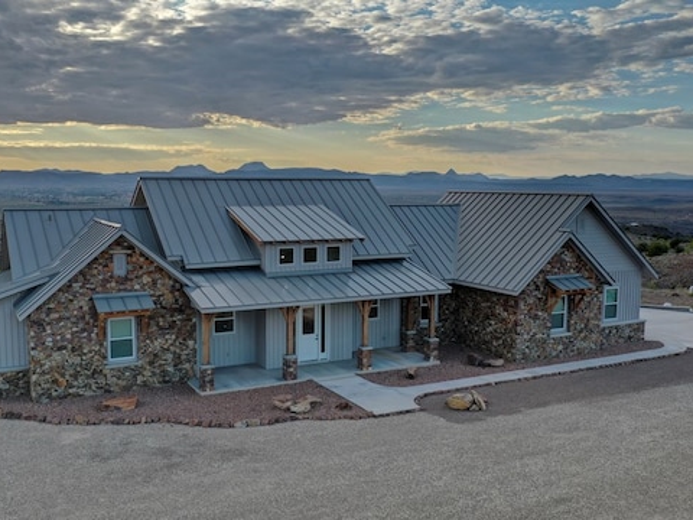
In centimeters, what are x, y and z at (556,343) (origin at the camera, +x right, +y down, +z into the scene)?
(658, 260, 2211)

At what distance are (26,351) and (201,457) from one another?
6.47 meters

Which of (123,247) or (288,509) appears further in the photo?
(123,247)

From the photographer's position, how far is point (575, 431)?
15.3m

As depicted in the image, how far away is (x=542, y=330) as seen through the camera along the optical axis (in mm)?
21705

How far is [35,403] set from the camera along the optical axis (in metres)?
16.5

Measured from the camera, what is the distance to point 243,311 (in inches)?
754

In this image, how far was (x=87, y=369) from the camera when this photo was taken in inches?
669

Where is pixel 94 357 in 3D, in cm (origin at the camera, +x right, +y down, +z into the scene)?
(-619, 240, 1707)

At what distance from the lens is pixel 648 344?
24116 mm

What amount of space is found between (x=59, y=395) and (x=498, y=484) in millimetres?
10545

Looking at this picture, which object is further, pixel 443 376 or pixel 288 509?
pixel 443 376

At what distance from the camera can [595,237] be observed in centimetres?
2395

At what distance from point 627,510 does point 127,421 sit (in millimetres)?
10154

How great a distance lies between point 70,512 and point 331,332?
412 inches

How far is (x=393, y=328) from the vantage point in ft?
74.0

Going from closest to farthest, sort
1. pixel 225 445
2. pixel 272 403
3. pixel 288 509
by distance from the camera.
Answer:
pixel 288 509 → pixel 225 445 → pixel 272 403

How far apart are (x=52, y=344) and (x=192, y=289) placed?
11.7 feet

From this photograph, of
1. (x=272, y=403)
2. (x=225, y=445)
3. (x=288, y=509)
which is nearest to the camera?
(x=288, y=509)

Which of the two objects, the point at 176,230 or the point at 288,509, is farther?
the point at 176,230

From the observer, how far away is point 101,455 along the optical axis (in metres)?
13.4

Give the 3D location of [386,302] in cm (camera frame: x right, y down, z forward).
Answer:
(125, 135, 2221)

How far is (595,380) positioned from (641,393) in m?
1.50
